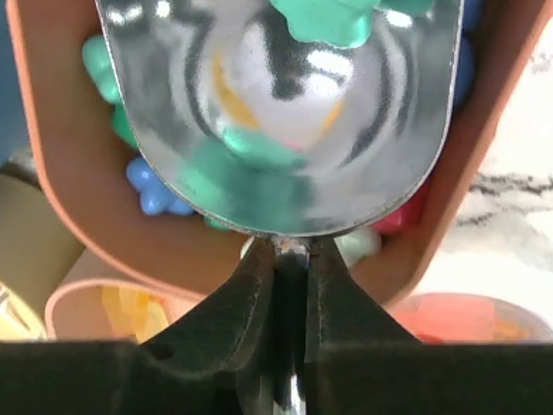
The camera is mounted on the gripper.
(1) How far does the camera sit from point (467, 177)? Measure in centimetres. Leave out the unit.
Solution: 11.4
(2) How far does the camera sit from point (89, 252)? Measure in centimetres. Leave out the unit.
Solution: 19.3
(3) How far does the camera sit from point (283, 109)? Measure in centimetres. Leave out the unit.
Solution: 10.3
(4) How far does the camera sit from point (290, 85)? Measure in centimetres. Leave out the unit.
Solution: 10.1
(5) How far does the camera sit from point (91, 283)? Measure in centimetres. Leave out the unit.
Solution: 17.5
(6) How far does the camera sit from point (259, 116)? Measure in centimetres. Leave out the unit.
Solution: 10.4
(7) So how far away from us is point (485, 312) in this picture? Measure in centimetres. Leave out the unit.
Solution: 19.7
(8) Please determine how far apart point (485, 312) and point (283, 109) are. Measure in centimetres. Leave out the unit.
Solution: 13.3
